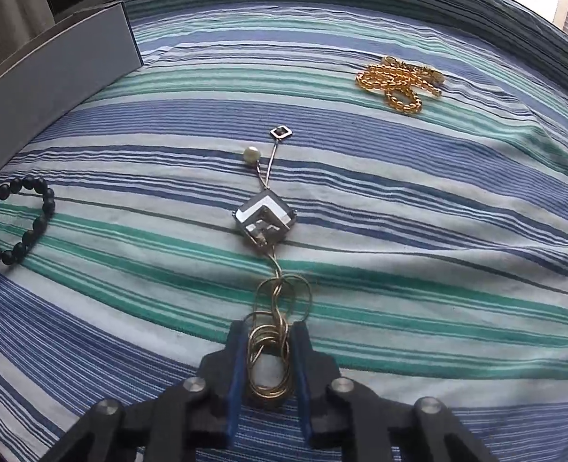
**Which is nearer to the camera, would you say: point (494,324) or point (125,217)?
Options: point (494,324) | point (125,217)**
point (494,324)

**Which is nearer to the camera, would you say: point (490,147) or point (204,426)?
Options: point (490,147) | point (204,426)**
point (204,426)

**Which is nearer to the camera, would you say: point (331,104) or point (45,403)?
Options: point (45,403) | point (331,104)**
point (45,403)

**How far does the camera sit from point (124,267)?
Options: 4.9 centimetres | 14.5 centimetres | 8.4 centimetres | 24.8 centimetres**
14.5 centimetres

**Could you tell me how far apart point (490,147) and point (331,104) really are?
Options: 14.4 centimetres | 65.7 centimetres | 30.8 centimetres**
14.4 centimetres

